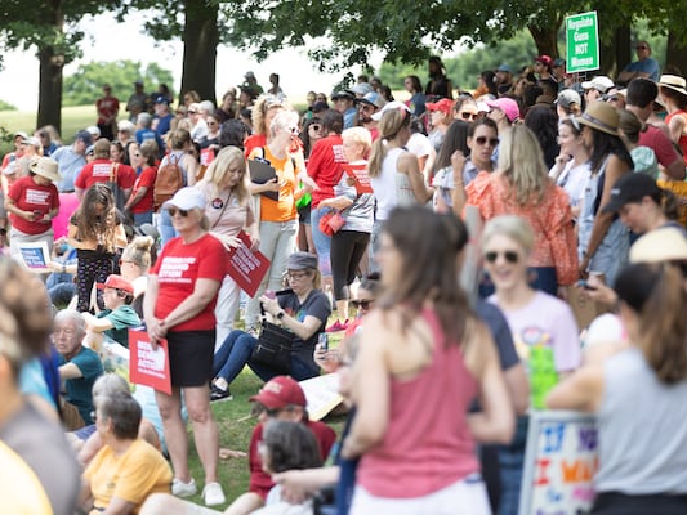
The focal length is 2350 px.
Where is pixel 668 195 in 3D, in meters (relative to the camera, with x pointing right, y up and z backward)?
(1.66, 0.32, -11.98)

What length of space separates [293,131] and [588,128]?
22.8ft

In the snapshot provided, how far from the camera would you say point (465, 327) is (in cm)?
788

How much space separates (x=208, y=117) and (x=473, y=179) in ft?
49.2

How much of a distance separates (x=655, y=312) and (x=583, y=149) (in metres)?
6.43

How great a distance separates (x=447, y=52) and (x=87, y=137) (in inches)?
226

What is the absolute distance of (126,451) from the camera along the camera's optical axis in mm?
12901

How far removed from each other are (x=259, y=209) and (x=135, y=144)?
10002 mm

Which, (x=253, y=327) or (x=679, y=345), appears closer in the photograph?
(x=679, y=345)

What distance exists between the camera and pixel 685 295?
327 inches

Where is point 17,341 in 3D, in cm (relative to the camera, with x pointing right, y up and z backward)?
(-86, -22, -615)

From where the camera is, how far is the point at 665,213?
38.8 feet

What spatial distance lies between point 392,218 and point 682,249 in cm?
225

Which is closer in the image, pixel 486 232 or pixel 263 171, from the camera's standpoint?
pixel 486 232

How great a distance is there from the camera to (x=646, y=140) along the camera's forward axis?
15762 millimetres

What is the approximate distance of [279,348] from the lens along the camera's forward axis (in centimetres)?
1673

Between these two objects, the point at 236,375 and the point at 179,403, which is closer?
the point at 179,403

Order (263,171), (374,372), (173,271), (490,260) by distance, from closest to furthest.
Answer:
(374,372) → (490,260) → (173,271) → (263,171)

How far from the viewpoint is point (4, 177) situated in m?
34.1

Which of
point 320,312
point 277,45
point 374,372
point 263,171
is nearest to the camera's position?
point 374,372

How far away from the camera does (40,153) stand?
108ft

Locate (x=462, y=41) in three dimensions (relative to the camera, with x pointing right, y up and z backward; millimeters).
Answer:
(1526, 2778, -30186)

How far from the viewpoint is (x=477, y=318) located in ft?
26.3
